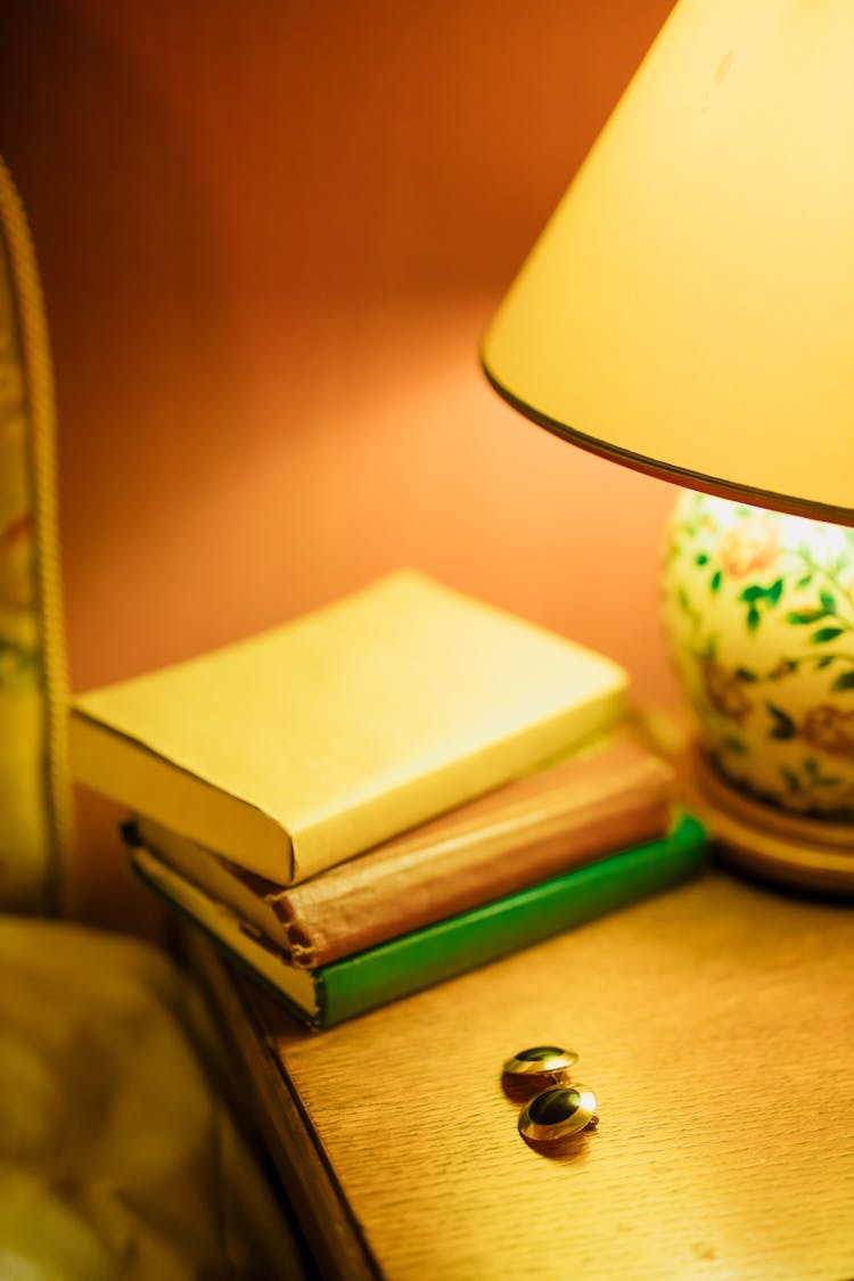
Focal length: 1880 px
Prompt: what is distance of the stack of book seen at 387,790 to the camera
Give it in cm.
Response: approximately 65.0 cm

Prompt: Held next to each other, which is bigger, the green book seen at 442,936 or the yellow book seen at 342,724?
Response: the yellow book

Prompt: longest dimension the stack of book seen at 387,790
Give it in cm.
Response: approximately 22.6 cm

